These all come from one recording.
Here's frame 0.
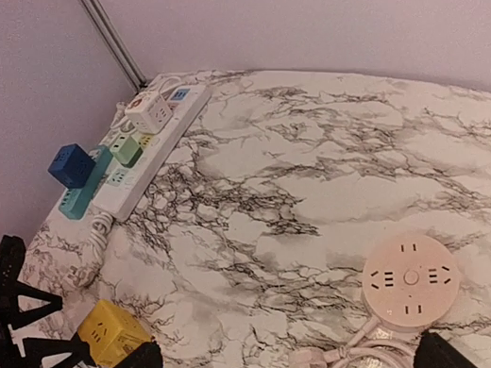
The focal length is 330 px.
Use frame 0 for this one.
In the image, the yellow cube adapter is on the left.
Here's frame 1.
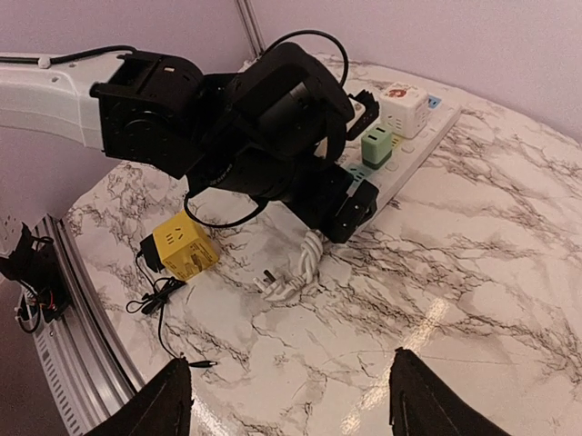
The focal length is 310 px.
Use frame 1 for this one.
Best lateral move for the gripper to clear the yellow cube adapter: right.
